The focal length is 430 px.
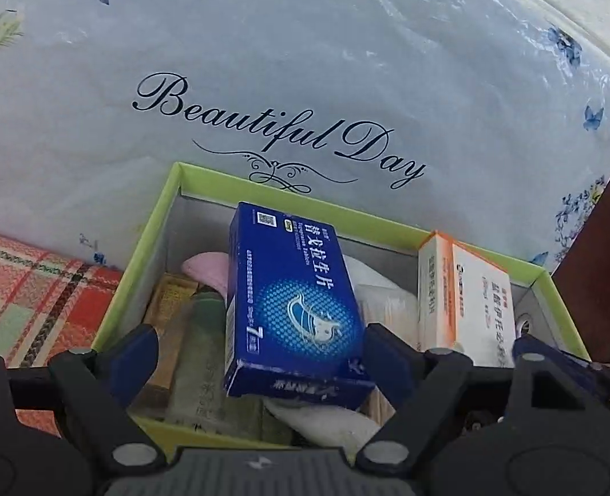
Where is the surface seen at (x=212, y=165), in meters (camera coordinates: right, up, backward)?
(-0.054, 0.048, -0.242)

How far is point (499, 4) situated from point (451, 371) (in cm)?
20.1

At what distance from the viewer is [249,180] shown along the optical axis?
0.247 m

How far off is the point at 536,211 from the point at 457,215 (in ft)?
0.208

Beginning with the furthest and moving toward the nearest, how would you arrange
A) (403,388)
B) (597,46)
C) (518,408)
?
(597,46), (403,388), (518,408)

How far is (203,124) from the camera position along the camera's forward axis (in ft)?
0.739

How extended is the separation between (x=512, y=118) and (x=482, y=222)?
7.5 cm

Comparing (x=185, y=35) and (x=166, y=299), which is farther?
(x=166, y=299)

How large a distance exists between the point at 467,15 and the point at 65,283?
297 millimetres

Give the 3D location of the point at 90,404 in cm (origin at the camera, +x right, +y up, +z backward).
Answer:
(-4.1, -3.1, -7.2)

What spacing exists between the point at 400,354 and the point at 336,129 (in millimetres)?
150

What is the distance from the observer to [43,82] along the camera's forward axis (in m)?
0.199

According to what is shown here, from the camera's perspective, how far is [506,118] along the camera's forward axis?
22.9 cm

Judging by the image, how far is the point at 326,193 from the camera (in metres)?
0.257

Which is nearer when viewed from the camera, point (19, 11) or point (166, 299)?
point (19, 11)

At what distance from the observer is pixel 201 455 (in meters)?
0.060

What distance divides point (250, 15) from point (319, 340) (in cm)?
15.8

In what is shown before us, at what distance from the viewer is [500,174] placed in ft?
0.825

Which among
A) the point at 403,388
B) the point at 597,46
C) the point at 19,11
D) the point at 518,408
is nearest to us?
the point at 518,408

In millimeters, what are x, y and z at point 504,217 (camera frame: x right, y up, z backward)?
(139, 19, -271)

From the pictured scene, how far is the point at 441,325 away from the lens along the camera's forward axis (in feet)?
0.680

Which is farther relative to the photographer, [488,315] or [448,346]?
[488,315]

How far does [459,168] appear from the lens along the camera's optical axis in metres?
0.248
